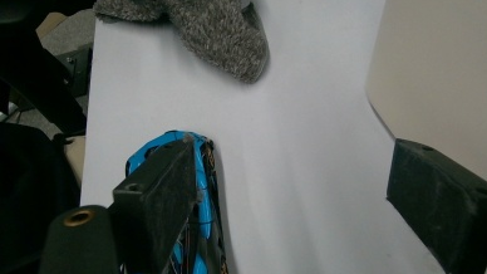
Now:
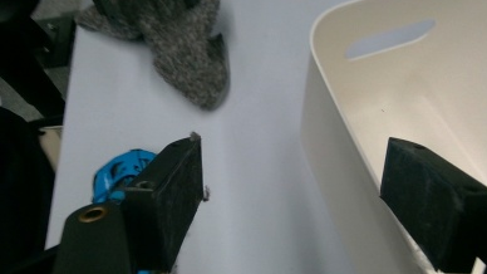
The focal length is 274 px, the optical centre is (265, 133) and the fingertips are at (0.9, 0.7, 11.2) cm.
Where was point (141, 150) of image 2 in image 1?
[177, 131]
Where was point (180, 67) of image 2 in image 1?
[213, 34]
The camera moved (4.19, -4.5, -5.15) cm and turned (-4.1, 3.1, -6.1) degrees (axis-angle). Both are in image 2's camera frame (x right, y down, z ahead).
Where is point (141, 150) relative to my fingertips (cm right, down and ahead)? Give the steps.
Same point in image 1: (177, 131)
Lens distortion: small
With the camera's turn undone = (177, 131) rotated by (4.1, -3.1, 6.1) degrees = (162, 101)
Disparity in y = 101 - 150 = -49 px
Pixels from centre = 101 - 133 = -32 px
Depth = (focal length × move down - pixels from centre × move ahead) / disparity = (274 × (-4.5) - (-32) × (-5.15)) / (-49) = (-1233 - 164.8) / (-49) = -1397.8 / (-49) = 28.5 cm
Right of the camera ≈ -13.1 cm
Down from the camera ≈ 1.8 cm
From the fingertips = (right, down, depth) - fingertips = (-13.1, 1.8, 28.5) - (0.9, 0.7, 11.2) = (-14.0, 1.1, 17.3) cm
Between the fingers? no
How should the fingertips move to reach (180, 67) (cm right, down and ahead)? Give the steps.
Same point in image 1: (213, 34)
Lens distortion: small
With the camera's turn undone = (213, 34) rotated by (4.1, -3.1, 6.1) degrees = (208, 4)
Disparity in y = 4 - 67 = -63 px
Pixels from centre = 4 - 133 = -129 px
Depth = (focal length × move down - pixels from centre × move ahead) / disparity = (274 × (-4.5) - (-129) × (-5.15)) / (-63) = (-1233 - 664.35) / (-63) = -1897.35 / (-63) = 30.1 cm
Right of the camera = (x - centre x) × depth / focal length = (180 - 265) × 30.1 / 274 = -9.3 cm
Down from the camera = (y - centre y) × depth / focal length = (67 - 133) × 30.1 / 274 = -7.3 cm
From the fingertips = (right, down, depth) - fingertips = (-9.3, -7.3, 30.1) - (0.9, 0.7, 11.2) = (-10.2, -8.0, 18.9) cm
Between the fingers? no
